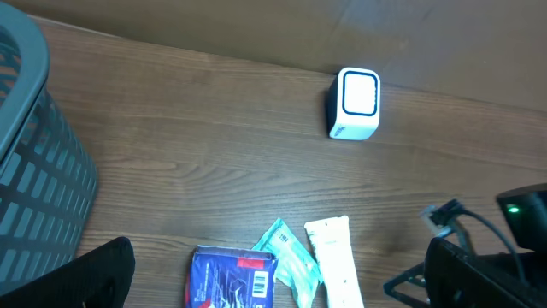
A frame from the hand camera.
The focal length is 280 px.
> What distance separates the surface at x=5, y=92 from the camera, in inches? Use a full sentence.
The range from the camera to the surface at x=5, y=92 is 10.8 in.
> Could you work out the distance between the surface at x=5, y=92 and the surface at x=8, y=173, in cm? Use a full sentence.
As the crow flies, the surface at x=5, y=92 to the surface at x=8, y=173 is 10.4 cm.
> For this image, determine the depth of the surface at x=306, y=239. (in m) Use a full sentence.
Measured from the camera, the surface at x=306, y=239 is 0.485 m away.
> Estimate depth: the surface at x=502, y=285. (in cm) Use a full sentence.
Measured from the camera, the surface at x=502, y=285 is 6.3 cm away.
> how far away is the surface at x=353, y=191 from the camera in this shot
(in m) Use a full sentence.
Measured from the camera, the surface at x=353, y=191 is 0.539 m away.
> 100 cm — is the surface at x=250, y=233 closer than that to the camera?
Yep.
